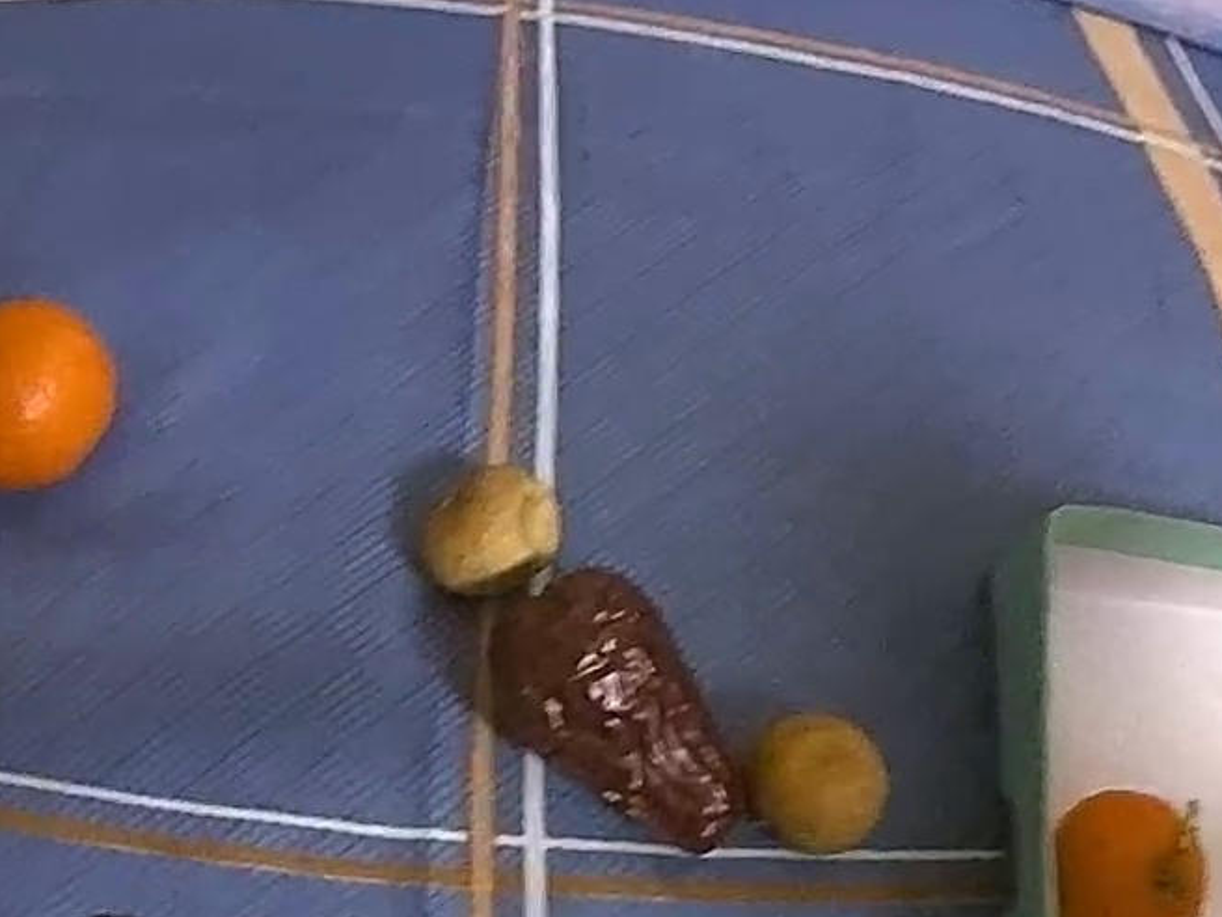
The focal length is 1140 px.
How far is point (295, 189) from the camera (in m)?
0.254
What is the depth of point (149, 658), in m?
0.210
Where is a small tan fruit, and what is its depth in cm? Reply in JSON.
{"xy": [492, 533], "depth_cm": 20.9}
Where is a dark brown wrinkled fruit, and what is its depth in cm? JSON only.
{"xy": [597, 694], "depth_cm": 19.1}
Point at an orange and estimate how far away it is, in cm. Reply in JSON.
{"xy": [17, 383], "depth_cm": 20.0}
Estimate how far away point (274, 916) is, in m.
0.195
